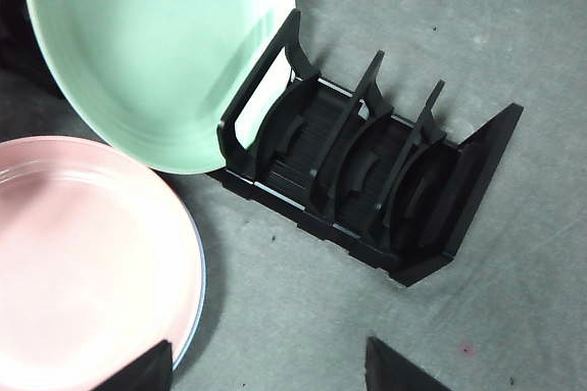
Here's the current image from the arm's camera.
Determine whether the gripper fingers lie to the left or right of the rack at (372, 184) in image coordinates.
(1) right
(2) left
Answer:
(2)
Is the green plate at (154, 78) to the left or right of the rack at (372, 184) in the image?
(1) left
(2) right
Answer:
(1)
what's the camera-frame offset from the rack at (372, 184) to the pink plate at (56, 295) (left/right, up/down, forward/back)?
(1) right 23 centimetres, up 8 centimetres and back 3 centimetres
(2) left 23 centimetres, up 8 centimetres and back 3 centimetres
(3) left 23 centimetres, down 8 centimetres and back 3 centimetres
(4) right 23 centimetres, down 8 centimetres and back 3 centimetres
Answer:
(3)
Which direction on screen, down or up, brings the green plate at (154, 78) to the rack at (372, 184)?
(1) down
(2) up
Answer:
(1)
